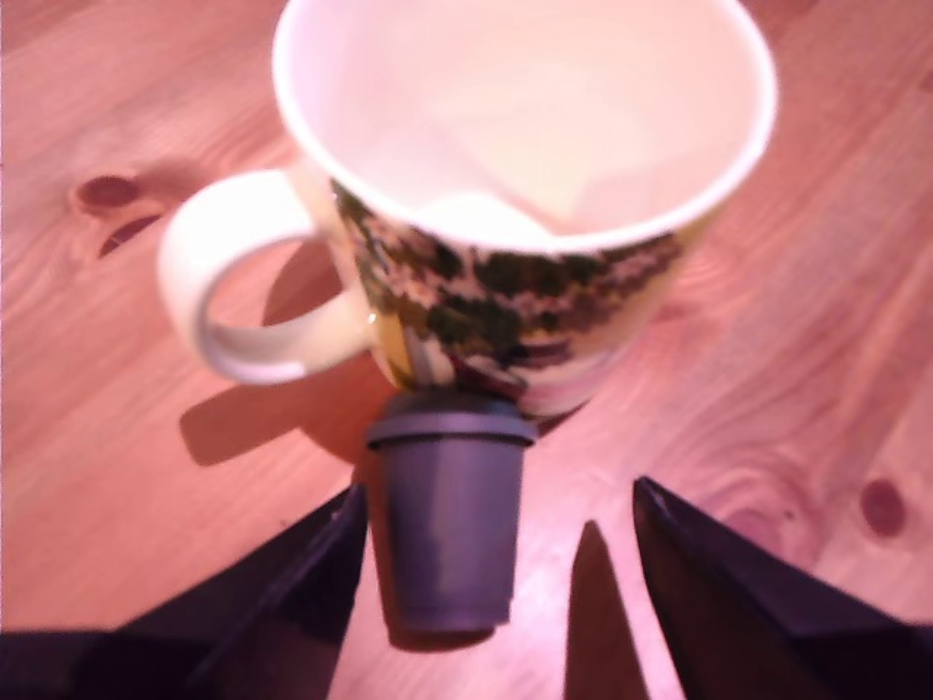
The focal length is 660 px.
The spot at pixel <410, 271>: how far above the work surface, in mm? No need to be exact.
66 mm
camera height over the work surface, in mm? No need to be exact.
150 mm
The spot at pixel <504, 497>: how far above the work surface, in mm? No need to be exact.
24 mm
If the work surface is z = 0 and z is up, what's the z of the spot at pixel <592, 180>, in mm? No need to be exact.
26 mm
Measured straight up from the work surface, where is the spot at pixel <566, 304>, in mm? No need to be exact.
64 mm
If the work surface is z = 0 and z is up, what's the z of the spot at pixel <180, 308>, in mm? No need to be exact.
59 mm
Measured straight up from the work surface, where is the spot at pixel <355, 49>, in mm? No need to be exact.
64 mm
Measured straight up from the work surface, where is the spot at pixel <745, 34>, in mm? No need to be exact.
79 mm
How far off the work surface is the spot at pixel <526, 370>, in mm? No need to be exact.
40 mm
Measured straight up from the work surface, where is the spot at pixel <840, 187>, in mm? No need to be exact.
0 mm
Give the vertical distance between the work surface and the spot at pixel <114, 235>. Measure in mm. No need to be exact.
0 mm
